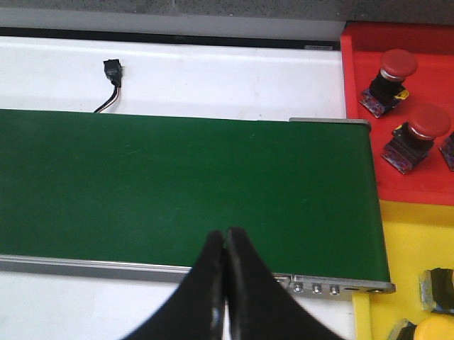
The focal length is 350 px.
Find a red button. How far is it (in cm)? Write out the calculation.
Pixel: (399, 63)
Edge pixels: (381, 63), (417, 63)
Size in the image = 417 − 381 = 36 px
Actual size ≈ 3.6 cm
Depth = focal length × actual size ÷ size in the image = 350 × 3.6 ÷ 36 = 35.0 cm
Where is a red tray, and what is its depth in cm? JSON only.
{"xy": [429, 184], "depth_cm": 37.5}
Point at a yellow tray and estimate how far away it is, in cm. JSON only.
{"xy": [418, 229], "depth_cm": 35.2}
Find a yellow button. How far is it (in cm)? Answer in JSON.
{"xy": [437, 327], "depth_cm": 24.7}
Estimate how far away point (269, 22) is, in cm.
46.0
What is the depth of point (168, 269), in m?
0.282
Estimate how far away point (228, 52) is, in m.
0.487
